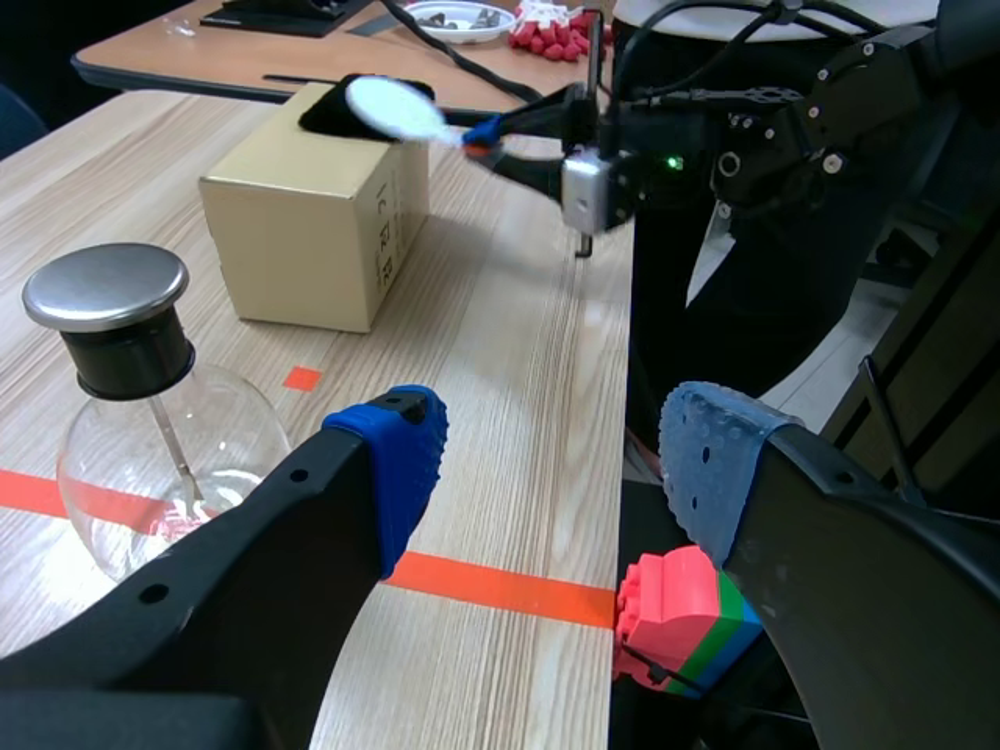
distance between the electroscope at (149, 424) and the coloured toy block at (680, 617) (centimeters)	22.4
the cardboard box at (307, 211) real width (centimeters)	14.1
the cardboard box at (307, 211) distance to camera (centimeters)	36.8
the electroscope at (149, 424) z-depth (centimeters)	23.1
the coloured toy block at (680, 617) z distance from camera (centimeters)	25.3
